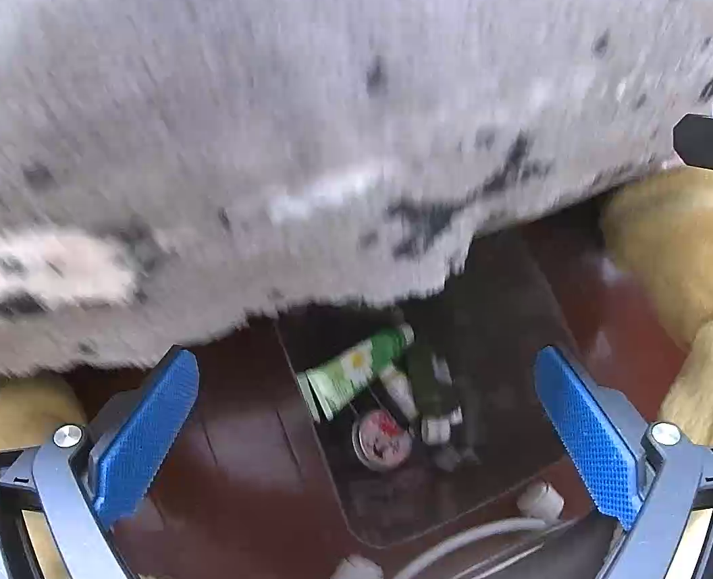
Operator: Tell me how far into the scene the dark bin seen at 504,478 sits, measured from the camera. A rough figure will do.
Robot: 419 mm.
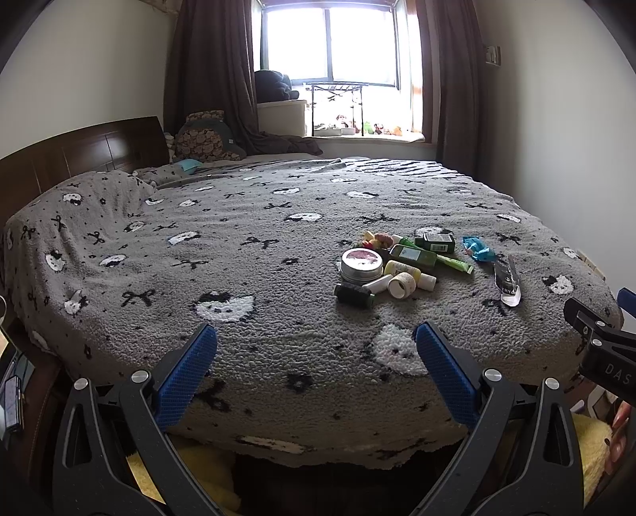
Operator: Tell me how far into the scene the spot at 441,324 sits, measured from the camera. A rough figure will do.
Robot: 275 mm.
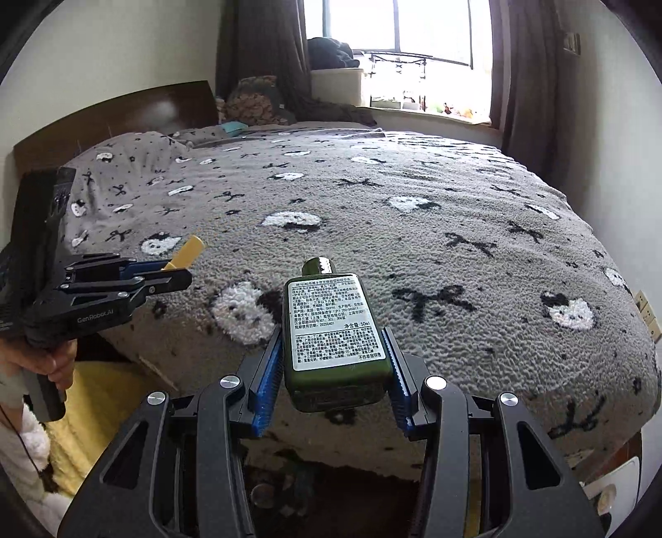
Operator: Tell me how far into the scene the spot at 151,343 sits, measured from the camera. A rough figure will do.
Robot: 259 mm.
